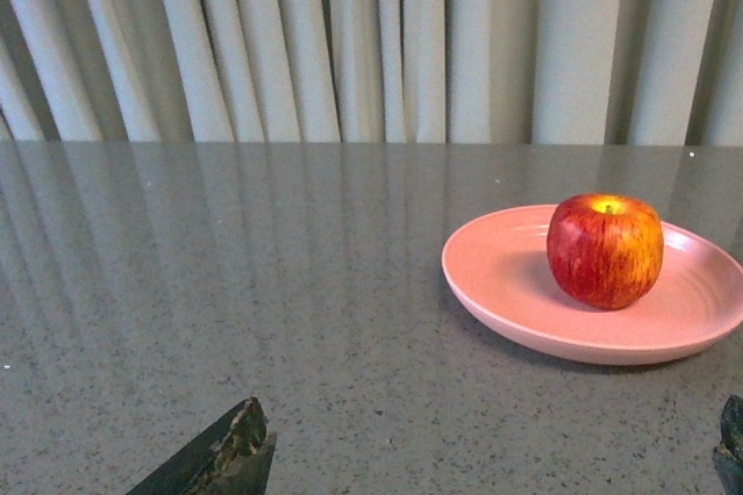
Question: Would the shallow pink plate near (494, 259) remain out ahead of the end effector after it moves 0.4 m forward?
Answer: No.

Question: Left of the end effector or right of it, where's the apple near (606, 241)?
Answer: right

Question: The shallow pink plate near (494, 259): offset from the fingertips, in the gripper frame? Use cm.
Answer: right 3.5; down 10.9; forward 27.8

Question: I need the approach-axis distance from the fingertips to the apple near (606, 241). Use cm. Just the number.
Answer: 20.5

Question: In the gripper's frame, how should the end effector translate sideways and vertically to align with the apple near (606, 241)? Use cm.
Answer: right 8.9; down 6.1

